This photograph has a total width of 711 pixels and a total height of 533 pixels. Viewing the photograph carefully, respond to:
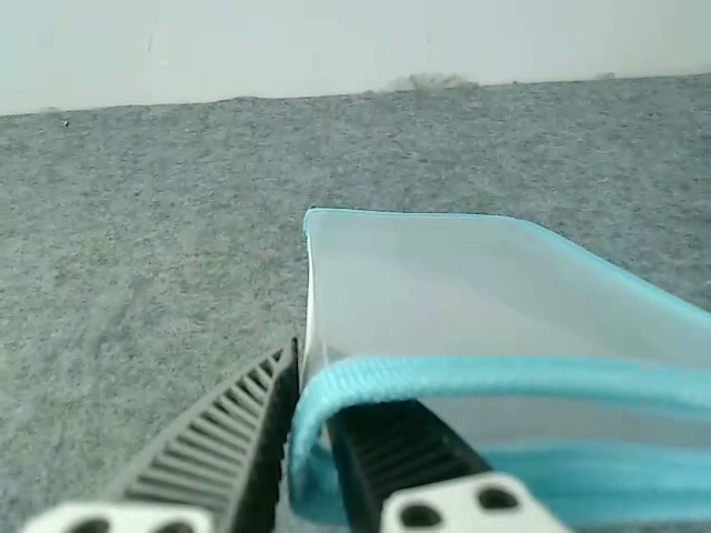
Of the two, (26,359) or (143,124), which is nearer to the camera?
(26,359)

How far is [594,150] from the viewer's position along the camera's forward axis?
35.0cm

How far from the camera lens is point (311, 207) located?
0.32m

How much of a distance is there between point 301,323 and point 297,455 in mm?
151

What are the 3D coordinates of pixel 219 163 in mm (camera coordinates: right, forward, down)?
(-97, 361, -75)

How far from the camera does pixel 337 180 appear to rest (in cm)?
33.9

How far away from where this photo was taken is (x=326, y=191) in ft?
1.09

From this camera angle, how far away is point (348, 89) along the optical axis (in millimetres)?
420

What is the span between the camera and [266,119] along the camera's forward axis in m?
0.40

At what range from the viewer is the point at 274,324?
10.16 inches

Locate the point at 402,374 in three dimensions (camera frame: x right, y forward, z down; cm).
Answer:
(1.0, 10.2, 2.2)

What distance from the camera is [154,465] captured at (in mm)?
84

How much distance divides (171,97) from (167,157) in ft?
0.27

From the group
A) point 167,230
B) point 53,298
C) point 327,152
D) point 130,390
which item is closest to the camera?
point 130,390

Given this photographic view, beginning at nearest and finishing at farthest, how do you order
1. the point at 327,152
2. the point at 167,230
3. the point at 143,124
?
the point at 167,230 → the point at 327,152 → the point at 143,124

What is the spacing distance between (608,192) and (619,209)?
1.6cm

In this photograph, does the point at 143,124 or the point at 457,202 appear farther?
the point at 143,124

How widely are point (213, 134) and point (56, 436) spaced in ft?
0.80

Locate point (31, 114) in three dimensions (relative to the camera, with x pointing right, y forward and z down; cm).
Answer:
(-27.6, 43.1, -13.1)

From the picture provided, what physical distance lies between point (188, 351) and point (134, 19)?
28.0 cm

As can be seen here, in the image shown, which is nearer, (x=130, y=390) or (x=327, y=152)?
(x=130, y=390)

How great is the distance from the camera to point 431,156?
0.35 metres

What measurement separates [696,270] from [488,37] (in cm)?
23.5
